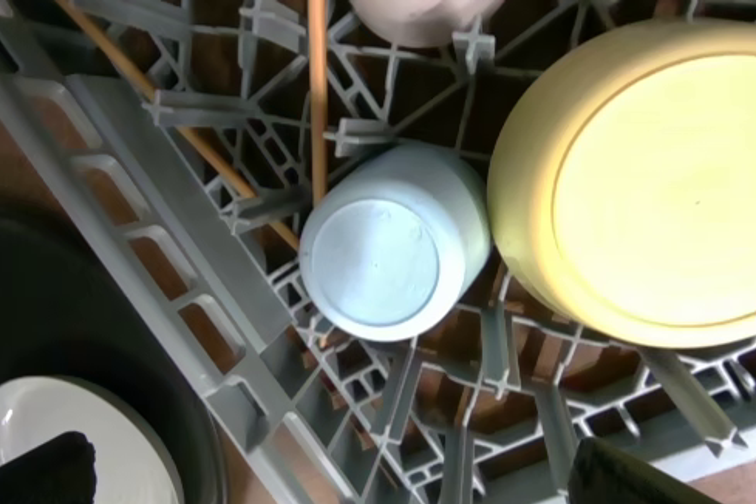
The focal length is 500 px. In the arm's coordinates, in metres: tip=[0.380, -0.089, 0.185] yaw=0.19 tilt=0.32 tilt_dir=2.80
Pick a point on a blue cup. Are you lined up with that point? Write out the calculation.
Blue cup: pixel (379, 258)
Where the gripper would land: (396, 315)
Offset right in the picture ≈ -0.008 m
Offset up in the picture ≈ 0.019 m
Picture right, in the arm's axes = (cos(yaw), sin(yaw)) = (cos(0.19), sin(0.19)) = (0.982, 0.189)
Picture up, in the arm's axes = (-sin(yaw), cos(yaw)) = (-0.189, 0.982)
Move = offset right × picture right + offset up × picture up = -0.008 × (0.982, 0.189) + 0.019 × (-0.189, 0.982) = (-0.011, 0.017) m
New position = tip + move = (0.380, -0.089) + (-0.011, 0.017) = (0.369, -0.072) m
Distance to move = √((-0.011)² + 0.017²) = 0.02025 m
Lined up (within 0.02 m)? 0.02025 ≥ 0.02, so no
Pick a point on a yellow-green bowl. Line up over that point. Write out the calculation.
Yellow-green bowl: pixel (676, 170)
Where the gripper would land: (396, 315)
Offset right in the picture ≈ 0.081 m
Offset up in the picture ≈ 0.051 m
Picture right, in the arm's axes = (cos(yaw), sin(yaw)) = (cos(0.19), sin(0.19)) = (0.982, 0.189)
Picture up, in the arm's axes = (-sin(yaw), cos(yaw)) = (-0.189, 0.982)
Move = offset right × picture right + offset up × picture up = 0.081 × (0.982, 0.189) + 0.051 × (-0.189, 0.982) = (0.070, 0.065) m
New position = tip + move = (0.380, -0.089) + (0.070, 0.065) = (0.450, -0.024) m
Distance to move = √(0.070² + 0.065²) = 0.096 m
Already lined up (within 0.02 m)? 0.096 ≥ 0.02, so no
